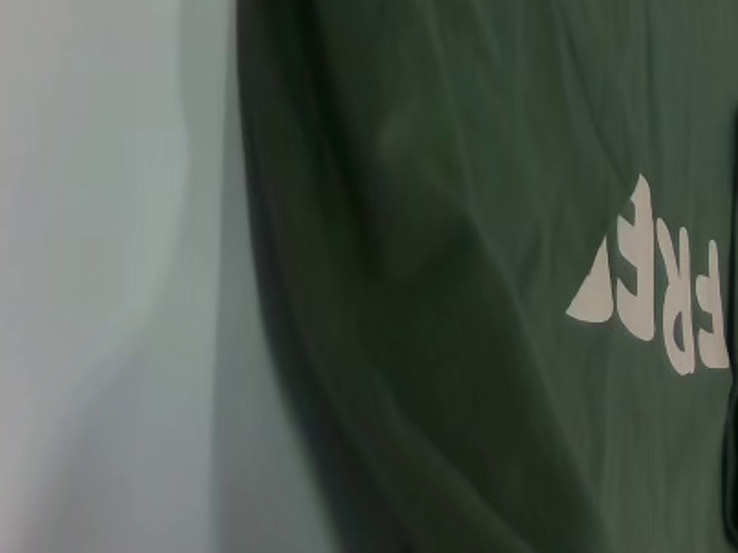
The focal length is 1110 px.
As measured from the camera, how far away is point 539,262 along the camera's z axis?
10.48 inches

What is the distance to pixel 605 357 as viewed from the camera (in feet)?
0.984

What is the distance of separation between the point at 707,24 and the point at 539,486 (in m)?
0.274

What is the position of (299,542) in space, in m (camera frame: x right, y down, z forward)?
(-0.011, 0.044, 0.182)

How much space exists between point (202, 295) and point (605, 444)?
0.158 m

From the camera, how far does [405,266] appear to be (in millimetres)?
190

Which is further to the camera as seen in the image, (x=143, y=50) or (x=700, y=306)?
(x=700, y=306)

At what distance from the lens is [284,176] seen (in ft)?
0.605

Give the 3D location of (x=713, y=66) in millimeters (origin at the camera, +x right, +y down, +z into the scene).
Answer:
(128, -78, 421)

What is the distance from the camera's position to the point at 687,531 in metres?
0.341

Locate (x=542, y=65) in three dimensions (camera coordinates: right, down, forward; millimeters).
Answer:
(43, -52, 277)

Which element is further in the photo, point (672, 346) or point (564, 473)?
point (672, 346)

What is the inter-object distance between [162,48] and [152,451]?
0.059 metres

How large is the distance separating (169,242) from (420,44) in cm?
5.9

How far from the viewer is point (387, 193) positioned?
0.619 feet

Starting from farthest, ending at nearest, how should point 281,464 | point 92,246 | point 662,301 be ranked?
1. point 662,301
2. point 281,464
3. point 92,246

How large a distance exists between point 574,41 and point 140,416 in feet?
0.612

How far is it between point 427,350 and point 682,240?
0.668 ft

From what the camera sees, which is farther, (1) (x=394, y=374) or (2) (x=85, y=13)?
(1) (x=394, y=374)

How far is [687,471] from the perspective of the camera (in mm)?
348

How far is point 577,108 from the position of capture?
0.970ft

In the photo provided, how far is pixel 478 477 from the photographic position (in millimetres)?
195

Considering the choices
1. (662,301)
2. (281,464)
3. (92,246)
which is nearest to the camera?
(92,246)
